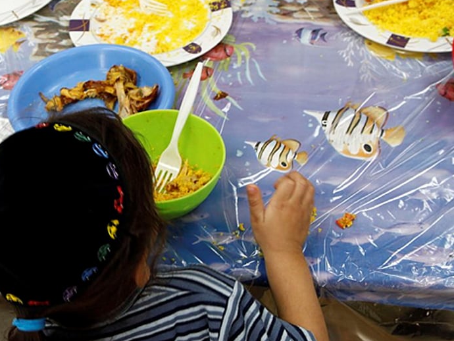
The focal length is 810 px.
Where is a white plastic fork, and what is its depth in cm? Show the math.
Location: (172, 150)
Edges: (158, 191), (201, 62)
Apparent size = sqrt((201 - 158)^2 + (191 - 62)^2) = 136 px
True size: about 15.5 cm
Distance from the camera = focal length * true size / apparent size = 810 * 15.5 / 136 = 92.3 cm
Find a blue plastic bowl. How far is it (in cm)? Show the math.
Location: (80, 72)
Edges: (10, 95), (162, 64)
Apparent size = sqrt((162 - 10)^2 + (95 - 64)^2) = 155 px
True size: about 20.0 cm
Distance from the camera = focal length * true size / apparent size = 810 * 20.0 / 155 = 104.5 cm
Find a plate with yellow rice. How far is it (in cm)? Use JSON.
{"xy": [418, 11], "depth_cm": 106.1}
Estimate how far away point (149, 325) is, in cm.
81.9
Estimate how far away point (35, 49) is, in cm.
111.5
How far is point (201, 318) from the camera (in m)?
0.817
